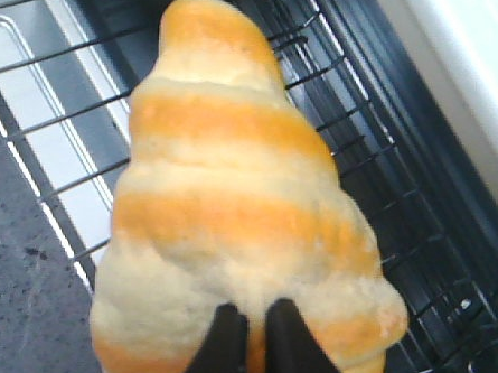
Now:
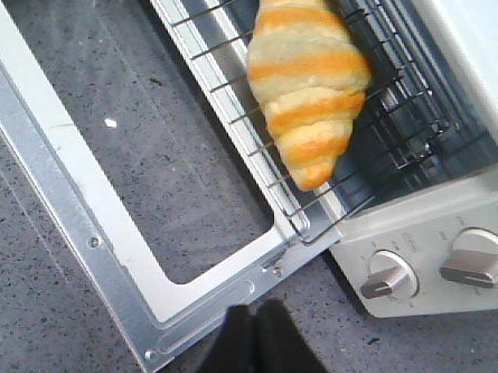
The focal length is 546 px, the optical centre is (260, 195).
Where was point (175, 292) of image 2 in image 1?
out of view
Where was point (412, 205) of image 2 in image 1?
out of view
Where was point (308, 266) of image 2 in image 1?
out of view
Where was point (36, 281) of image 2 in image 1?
out of view
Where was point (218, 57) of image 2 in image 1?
hidden
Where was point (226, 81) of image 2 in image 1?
hidden
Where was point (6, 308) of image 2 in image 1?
out of view
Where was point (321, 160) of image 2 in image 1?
out of view
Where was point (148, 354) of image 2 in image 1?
out of view
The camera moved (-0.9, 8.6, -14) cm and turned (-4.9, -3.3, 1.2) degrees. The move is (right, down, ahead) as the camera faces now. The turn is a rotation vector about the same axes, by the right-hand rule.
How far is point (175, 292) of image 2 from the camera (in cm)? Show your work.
Same point in image 1: out of view, so can't triangulate
Estimated depth ~ 32.8 cm
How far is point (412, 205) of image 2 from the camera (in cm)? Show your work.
Same point in image 1: out of view, so can't triangulate
Estimated depth ~ 32.5 cm
